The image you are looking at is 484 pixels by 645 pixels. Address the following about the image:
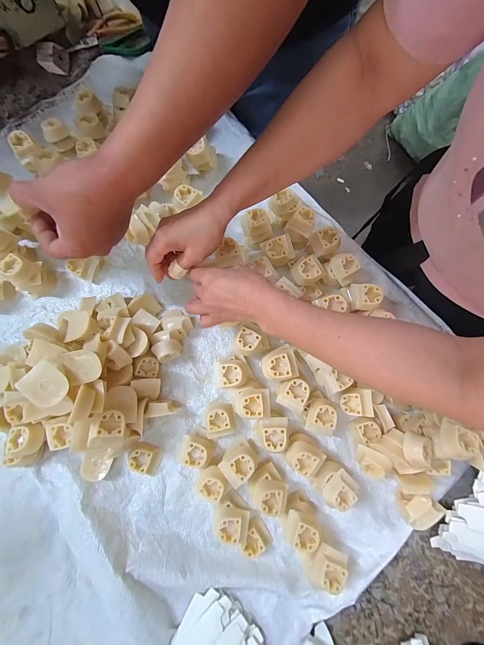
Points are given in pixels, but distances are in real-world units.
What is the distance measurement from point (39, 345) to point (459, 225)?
1.526ft

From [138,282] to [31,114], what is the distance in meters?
0.381

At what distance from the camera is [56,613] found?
341 mm

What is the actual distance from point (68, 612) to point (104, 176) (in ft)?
1.735

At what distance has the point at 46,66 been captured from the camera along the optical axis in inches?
18.76

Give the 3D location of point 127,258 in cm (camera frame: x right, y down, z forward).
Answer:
(-19.0, -10.6, 43.2)

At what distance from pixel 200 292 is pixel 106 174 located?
5.89 inches

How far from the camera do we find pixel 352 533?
0.358m

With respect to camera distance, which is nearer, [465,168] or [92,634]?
[465,168]

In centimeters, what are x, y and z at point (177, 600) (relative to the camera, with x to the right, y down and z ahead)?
(-8.4, 36.2, 34.0)

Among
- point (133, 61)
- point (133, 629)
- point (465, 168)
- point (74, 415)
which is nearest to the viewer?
point (465, 168)

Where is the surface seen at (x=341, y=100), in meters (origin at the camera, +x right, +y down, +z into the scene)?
(0.090, -0.202, 0.238)

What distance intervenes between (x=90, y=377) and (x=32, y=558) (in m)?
0.287

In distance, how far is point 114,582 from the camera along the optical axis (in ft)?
1.057

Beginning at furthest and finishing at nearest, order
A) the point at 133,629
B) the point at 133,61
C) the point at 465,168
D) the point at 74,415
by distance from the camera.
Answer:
the point at 133,61 > the point at 133,629 > the point at 74,415 > the point at 465,168

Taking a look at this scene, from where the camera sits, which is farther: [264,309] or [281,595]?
[281,595]

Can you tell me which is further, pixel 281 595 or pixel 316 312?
pixel 281 595

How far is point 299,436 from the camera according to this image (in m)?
0.362

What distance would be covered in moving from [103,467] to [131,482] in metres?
0.046

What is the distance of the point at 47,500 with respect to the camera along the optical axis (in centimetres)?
36.3

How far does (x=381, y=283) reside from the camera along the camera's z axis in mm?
429

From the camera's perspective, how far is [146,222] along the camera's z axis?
38.6cm

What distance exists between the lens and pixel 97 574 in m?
0.333
